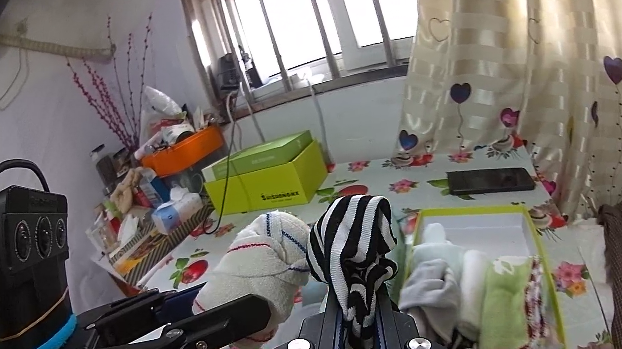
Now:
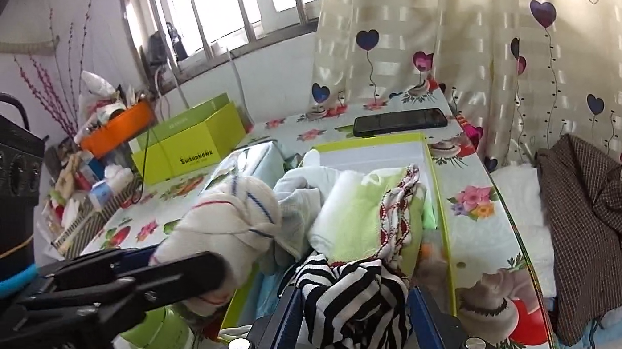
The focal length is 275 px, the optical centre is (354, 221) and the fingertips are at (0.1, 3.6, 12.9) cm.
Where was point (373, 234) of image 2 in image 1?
[519, 326]
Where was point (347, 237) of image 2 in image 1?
[499, 328]
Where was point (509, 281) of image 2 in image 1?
out of view
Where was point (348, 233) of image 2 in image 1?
[498, 324]
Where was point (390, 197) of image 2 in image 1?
[530, 293]
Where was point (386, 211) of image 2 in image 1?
[531, 308]
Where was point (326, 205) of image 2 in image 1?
[464, 289]
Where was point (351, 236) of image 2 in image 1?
[501, 327]
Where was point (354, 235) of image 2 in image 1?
[504, 326]
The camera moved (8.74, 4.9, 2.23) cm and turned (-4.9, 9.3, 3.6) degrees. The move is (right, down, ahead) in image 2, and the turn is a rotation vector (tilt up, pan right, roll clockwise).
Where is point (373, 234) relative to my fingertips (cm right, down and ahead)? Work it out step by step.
In image 1: (519, 326)
Lens distortion: too large to triangulate
Depth ≈ 16.6 cm
Right of the camera = (x − centre x) × depth / focal length = (373 − 354) × 16.6 / 275 = 1.1 cm
Down from the camera = (y − centre y) × depth / focal length = (234 − 221) × 16.6 / 275 = 0.8 cm
From the fingertips = (right, down, depth) − fingertips = (1.1, 0.8, 16.6) − (0.1, 3.6, 12.9) = (1.0, -2.8, 3.7) cm
If I closed now, would that point be between the fingertips? no
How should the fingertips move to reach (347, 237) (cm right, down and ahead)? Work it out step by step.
In image 1: (499, 328)
Lens distortion: too large to triangulate
Depth ≈ 17.2 cm
Right of the camera = (x − centre x) × depth / focal length = (347 − 354) × 17.2 / 275 = -0.4 cm
Down from the camera = (y − centre y) × depth / focal length = (237 − 221) × 17.2 / 275 = 1.0 cm
From the fingertips = (right, down, depth) − fingertips = (-0.4, 1.0, 17.2) − (0.1, 3.6, 12.9) = (-0.5, -2.6, 4.3) cm
If I closed now, would that point be between the fingertips? no
